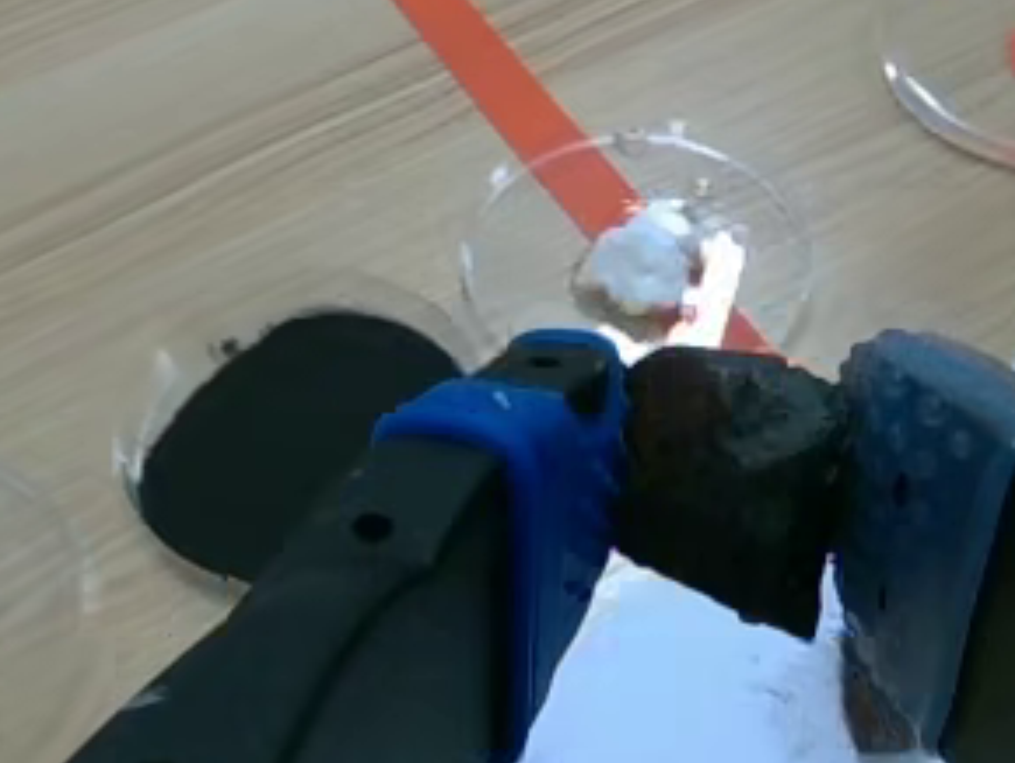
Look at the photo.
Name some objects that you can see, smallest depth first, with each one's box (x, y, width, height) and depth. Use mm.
black powder: [133, 312, 325, 269], 332 mm
clear petri dish: [112, 276, 360, 322], 333 mm
white cotton ball: [584, 210, 112, 108], 345 mm
clear petri dish: [458, 122, 358, 235], 360 mm

